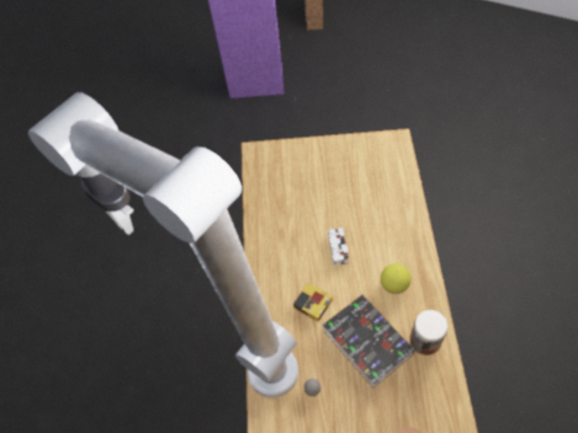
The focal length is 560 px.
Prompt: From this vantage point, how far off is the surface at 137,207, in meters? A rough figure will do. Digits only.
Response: 2.6

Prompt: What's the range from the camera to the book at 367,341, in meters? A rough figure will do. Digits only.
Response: 1.4

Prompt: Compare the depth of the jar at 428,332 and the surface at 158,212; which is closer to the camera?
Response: surface at 158,212

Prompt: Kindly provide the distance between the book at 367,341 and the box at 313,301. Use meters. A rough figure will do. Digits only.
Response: 0.2

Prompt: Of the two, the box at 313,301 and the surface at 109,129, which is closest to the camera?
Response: surface at 109,129

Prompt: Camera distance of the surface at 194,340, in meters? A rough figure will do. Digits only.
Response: 2.2

